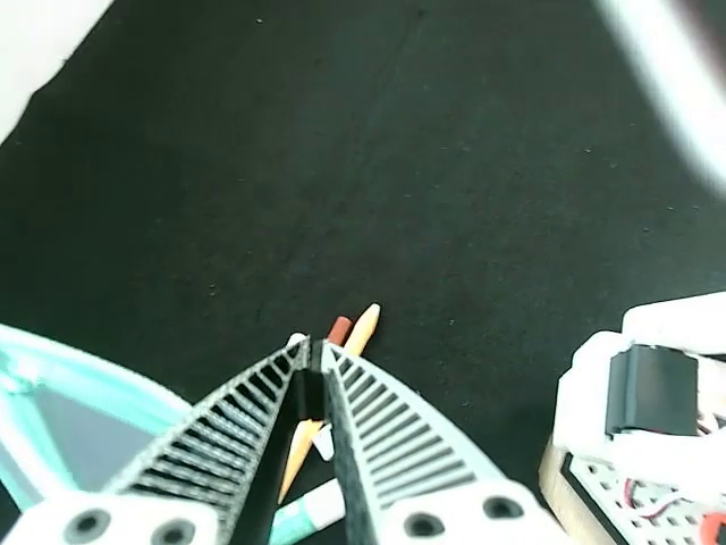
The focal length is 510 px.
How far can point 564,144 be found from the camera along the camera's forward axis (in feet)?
1.14

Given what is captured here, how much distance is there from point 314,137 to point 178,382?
0.19 meters

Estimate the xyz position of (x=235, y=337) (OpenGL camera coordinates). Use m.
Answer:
(-0.073, -0.045, -0.325)

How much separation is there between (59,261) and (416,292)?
24.3 cm

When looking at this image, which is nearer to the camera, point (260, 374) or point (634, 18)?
point (260, 374)

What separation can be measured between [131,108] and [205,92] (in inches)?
2.25

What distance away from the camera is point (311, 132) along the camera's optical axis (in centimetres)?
36.5

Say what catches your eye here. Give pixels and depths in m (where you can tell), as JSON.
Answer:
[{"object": "brown-tipped pen", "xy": [338, 328], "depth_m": 0.320}, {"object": "teal-and-white stick", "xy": [307, 513], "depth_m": 0.290}, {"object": "circuit board", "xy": [635, 499]}]

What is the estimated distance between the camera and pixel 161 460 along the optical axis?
3.49 inches

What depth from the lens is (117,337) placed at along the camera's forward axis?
333 millimetres

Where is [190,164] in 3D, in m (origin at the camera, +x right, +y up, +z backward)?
(-0.113, 0.072, -0.365)

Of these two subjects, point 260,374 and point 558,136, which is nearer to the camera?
point 260,374

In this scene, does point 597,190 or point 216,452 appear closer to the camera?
point 216,452

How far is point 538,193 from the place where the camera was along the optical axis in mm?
338

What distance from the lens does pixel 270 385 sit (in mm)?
113

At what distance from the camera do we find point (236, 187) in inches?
14.03

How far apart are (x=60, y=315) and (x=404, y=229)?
0.23m

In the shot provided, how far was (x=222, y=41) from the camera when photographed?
1.298ft
